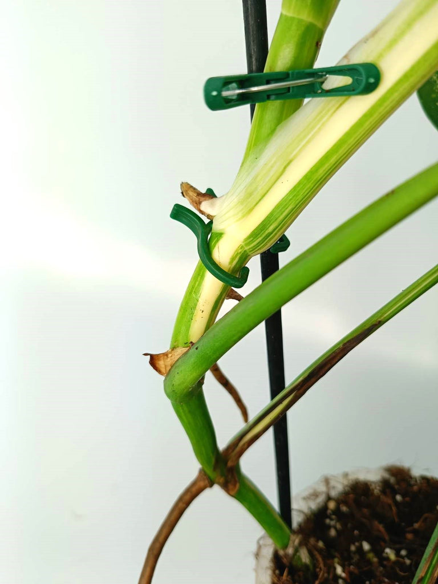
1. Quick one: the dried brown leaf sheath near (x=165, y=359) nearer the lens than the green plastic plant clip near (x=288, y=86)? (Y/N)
N
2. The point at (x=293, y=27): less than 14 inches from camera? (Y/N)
Y
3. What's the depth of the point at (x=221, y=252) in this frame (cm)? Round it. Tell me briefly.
The point at (x=221, y=252) is at a depth of 26 centimetres.
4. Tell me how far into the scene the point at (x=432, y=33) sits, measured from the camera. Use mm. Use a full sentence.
The distance between the lens and the point at (x=432, y=33) is 215 millimetres.
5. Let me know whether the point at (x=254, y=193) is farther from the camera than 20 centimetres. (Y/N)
Y
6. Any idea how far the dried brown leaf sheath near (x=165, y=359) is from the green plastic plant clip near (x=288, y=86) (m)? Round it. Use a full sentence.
The distance of the dried brown leaf sheath near (x=165, y=359) from the green plastic plant clip near (x=288, y=86) is about 0.10 metres.
